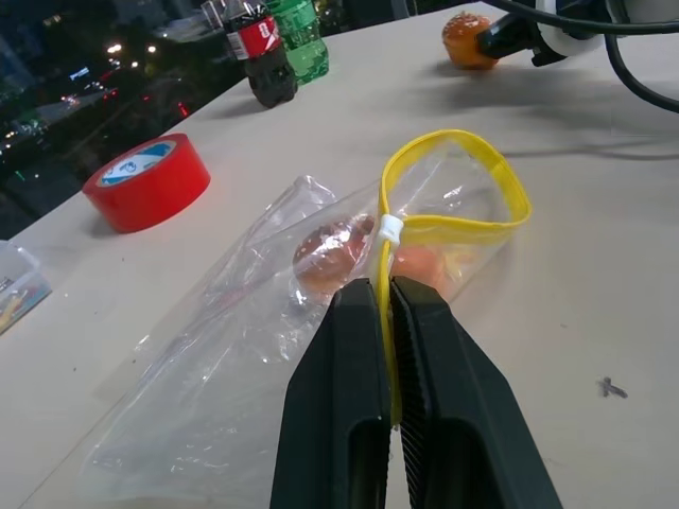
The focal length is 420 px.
[request] Would you say the spot at column 170, row 273 or the spot at column 585, row 331 is farther from the camera? Tell me briefly.
[reply] Looks like the spot at column 170, row 273.
[request] Give the depth of the spot at column 469, row 317 relative to the camera. Answer in a sentence.
[reply] It's about 17.6 cm away.
[request] If I'm looking through this camera, how far away is the spot at column 494, row 101? Tell me briefly.
[reply] 33.0 cm or so.
[request] Is the spot at column 584, row 431 more than 30 cm from where the picture was taken?
[reply] Nope
[request] Camera distance of the spot at column 187, row 287? Answer in a sentence.
[reply] The depth is 27.3 cm.
